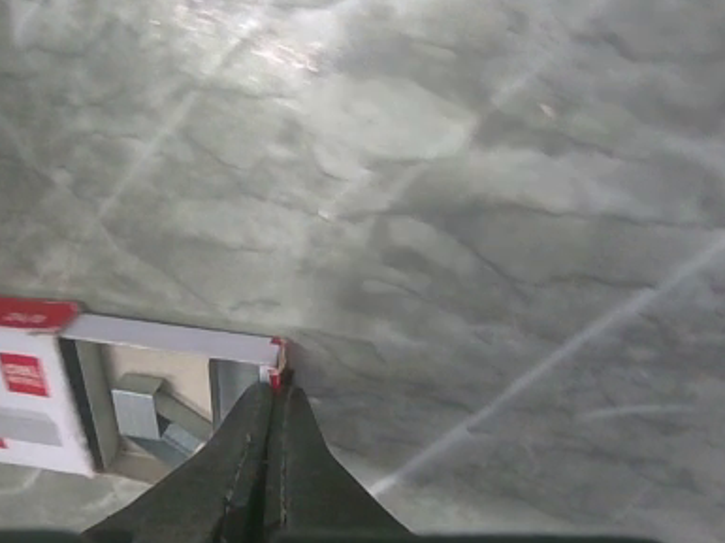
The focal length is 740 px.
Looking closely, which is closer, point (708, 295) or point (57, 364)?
point (708, 295)

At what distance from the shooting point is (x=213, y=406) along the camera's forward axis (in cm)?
14.8

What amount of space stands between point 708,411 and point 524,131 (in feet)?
0.20

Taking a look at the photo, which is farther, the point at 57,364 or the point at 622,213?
the point at 57,364

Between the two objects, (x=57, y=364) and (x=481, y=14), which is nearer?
(x=481, y=14)

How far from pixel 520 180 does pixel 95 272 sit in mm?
83

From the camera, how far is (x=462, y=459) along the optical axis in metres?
0.15

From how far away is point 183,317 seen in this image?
144 mm

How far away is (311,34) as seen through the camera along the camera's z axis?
114mm

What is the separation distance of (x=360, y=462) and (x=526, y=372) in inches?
1.61

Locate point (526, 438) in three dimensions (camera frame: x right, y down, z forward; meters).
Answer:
(0.031, 0.032, 0.142)

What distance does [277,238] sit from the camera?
0.13m

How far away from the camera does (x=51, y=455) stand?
0.16 metres

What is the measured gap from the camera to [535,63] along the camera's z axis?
110mm

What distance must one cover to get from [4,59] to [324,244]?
0.211ft

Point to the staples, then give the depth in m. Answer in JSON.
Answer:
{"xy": [147, 411], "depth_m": 0.147}

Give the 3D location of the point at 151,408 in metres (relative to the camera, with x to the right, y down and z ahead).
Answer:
(-0.043, 0.028, 0.146)

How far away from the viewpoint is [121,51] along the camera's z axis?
4.76 inches
